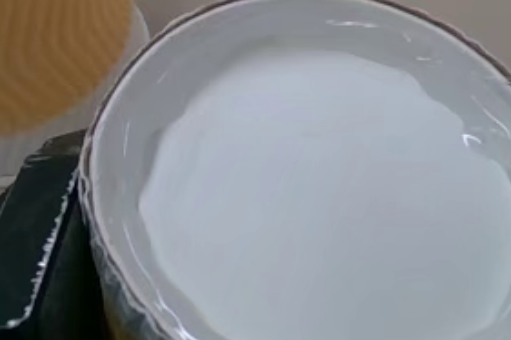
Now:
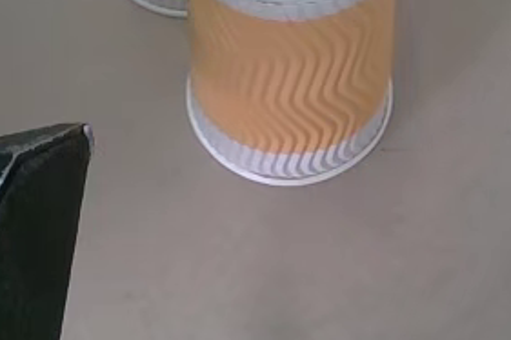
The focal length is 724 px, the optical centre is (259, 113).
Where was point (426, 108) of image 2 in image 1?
hidden
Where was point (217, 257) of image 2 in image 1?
out of view
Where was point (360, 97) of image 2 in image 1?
out of view
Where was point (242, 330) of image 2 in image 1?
out of view
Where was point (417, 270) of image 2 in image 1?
out of view
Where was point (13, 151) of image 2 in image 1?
on the gripper
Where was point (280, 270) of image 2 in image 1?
out of view
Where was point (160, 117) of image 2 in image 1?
out of view
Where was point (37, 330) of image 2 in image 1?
on the gripper
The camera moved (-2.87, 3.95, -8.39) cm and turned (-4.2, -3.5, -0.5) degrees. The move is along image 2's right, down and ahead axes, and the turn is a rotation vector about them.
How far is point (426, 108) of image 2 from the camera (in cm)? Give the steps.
In image 1: hidden, so can't triangulate
Depth ≈ 24.8 cm
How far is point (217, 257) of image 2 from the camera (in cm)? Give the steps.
In image 1: out of view, so can't triangulate
Depth ≈ 22.5 cm
